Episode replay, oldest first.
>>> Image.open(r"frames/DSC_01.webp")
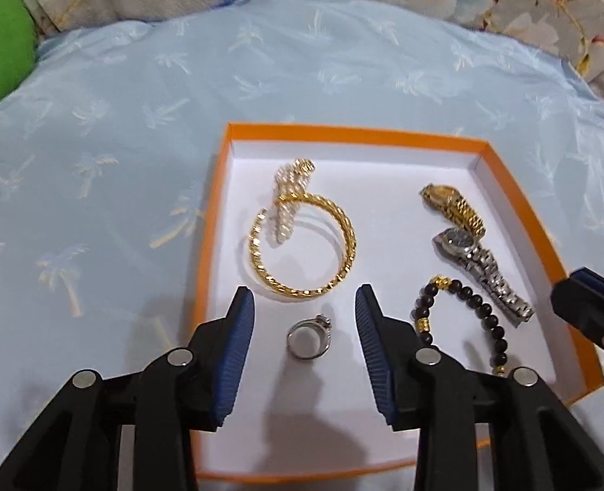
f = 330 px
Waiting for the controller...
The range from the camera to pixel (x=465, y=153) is 24 cm.
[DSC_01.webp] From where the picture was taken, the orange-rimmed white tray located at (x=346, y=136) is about 22 cm away.
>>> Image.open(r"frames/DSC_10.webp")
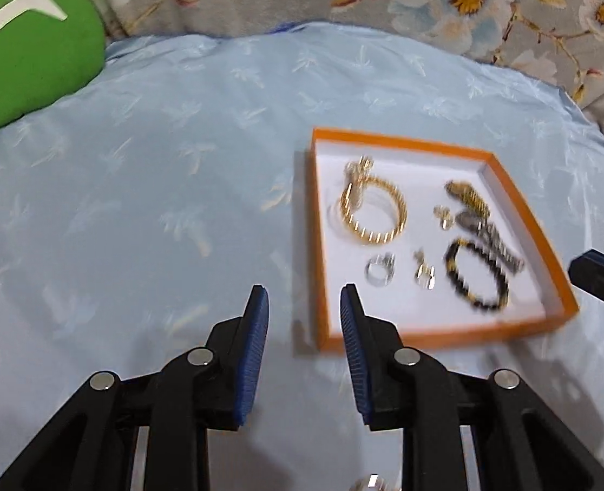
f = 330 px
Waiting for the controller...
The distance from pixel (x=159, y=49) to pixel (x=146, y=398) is 51 cm.
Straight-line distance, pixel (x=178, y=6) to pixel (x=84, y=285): 46 cm.
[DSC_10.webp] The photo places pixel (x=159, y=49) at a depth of 41 cm.
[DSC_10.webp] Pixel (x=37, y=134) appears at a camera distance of 30 cm.
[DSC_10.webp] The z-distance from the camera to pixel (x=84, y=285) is 20 cm.
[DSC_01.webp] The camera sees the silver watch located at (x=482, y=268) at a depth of 18 cm.
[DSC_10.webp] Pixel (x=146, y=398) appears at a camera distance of 7 cm.
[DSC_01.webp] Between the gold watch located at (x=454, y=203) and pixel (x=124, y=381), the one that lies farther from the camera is the gold watch located at (x=454, y=203).
